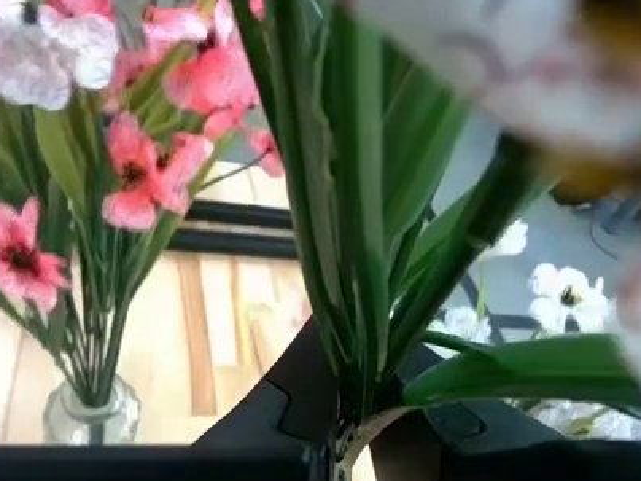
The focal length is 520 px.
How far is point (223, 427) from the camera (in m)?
0.06
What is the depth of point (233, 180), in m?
0.71
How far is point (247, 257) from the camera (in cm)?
60.9
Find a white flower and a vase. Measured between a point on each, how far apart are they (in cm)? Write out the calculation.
White flower: at (568, 298), depth ~ 22.2 cm
Vase: at (80, 424), depth ~ 29.3 cm
Gap across the image ~ 25.3 cm
Depth gap = 29.3 - 22.2 = 7.1 cm
Total distance = sqrt(gap across the image**2 + depth gap**2) = sqrt(25.3**2 + 7.1**2) = 26.3 cm
